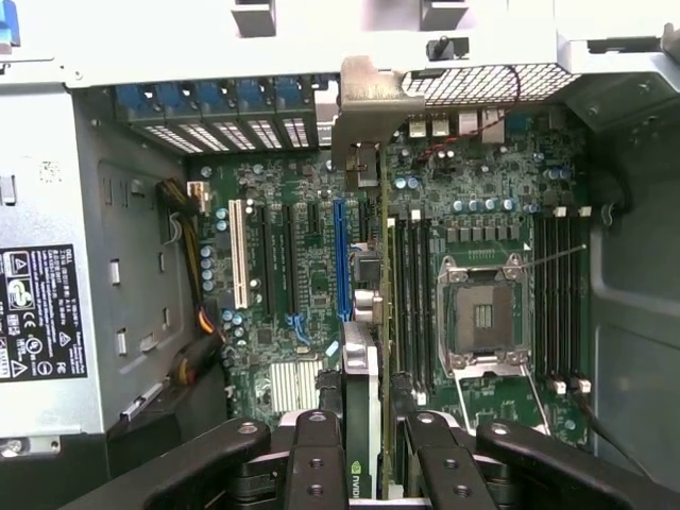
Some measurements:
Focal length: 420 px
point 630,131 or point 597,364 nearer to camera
point 630,131
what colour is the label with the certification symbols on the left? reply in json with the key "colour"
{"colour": "black"}
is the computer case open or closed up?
it's open
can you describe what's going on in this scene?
a gripper is holding a graphics card edge-on over the inside of an open desktop computer. below it there's a green motherboard with expansion slots, memory slots and a cpu socket, and a metal panel with a black label is on the left.
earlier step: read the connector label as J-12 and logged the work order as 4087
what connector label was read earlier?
J-12
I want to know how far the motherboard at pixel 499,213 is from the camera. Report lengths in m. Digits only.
0.34
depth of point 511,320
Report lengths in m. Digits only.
0.35
